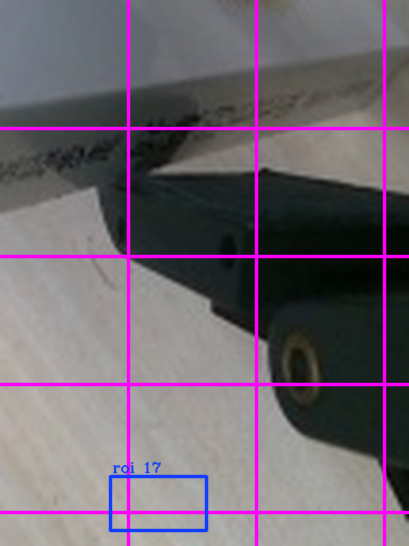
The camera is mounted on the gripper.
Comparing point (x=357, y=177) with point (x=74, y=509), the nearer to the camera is point (x=357, y=177).
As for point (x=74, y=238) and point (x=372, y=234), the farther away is point (x=74, y=238).
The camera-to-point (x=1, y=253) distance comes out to eighteen centimetres.
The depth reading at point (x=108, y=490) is eighteen centimetres.
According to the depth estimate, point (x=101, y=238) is seventeen centimetres from the camera.
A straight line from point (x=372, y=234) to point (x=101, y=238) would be ten centimetres long.
